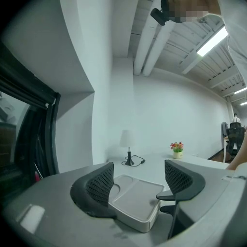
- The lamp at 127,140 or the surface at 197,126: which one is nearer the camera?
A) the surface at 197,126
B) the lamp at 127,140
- B
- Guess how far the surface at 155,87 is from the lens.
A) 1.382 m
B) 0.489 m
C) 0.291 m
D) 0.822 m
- A
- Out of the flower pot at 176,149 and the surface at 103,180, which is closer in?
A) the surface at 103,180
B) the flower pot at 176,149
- A
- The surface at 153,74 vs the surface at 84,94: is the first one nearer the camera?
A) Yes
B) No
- B
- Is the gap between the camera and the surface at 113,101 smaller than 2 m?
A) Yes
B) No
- A
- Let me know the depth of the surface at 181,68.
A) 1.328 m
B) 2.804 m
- A
